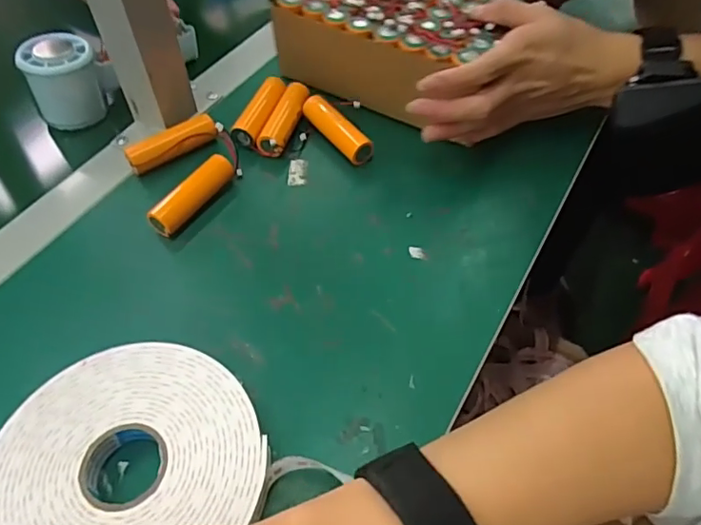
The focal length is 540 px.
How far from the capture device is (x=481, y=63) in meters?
0.381

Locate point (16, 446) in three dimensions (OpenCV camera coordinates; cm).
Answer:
(-17.2, 9.5, 28.1)

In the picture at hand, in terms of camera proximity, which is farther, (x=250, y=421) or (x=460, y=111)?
(x=460, y=111)

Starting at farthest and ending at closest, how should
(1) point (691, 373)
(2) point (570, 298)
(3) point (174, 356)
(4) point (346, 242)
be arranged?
(2) point (570, 298)
(4) point (346, 242)
(3) point (174, 356)
(1) point (691, 373)

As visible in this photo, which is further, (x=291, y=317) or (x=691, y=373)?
(x=291, y=317)

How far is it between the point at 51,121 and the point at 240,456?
34.8 cm

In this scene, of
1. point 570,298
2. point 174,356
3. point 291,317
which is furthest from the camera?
point 570,298

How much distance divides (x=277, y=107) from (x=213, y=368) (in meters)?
0.234

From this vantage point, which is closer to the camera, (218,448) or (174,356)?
(218,448)

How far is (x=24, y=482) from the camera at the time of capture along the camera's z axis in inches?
10.65

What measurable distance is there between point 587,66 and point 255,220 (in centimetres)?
26.9

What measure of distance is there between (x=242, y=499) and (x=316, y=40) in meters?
0.350

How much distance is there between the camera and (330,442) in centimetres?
30.3

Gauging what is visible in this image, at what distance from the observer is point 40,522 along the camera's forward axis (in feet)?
0.853

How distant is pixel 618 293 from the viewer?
1.248 metres

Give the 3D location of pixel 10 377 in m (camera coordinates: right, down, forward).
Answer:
(-0.225, 0.076, 0.360)

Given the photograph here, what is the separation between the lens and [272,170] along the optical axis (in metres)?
0.433

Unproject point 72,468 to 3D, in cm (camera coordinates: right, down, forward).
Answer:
(-14.0, 10.4, 27.5)

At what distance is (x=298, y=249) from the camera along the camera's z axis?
0.385 metres

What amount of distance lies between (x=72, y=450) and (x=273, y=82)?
320 mm

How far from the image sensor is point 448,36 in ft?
1.371

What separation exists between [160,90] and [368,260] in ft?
0.689

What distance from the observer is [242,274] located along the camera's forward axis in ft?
1.225
